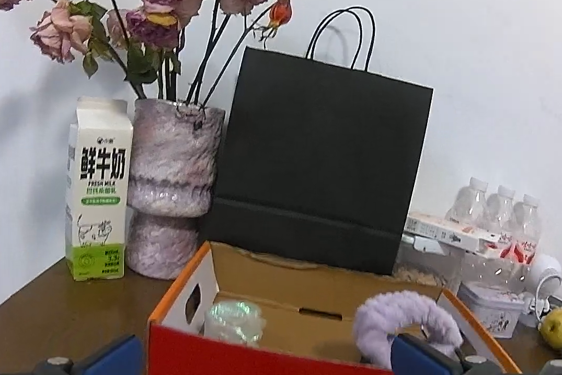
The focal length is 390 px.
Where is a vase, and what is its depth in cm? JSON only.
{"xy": [174, 136], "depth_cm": 47.0}
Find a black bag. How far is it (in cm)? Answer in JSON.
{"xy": [320, 152], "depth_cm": 48.9}
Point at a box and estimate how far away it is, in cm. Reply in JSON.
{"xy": [305, 372], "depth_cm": 28.4}
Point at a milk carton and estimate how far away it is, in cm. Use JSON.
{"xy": [102, 133], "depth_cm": 43.8}
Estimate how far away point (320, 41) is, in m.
0.553
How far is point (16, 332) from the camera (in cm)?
33.4
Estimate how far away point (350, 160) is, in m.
0.488
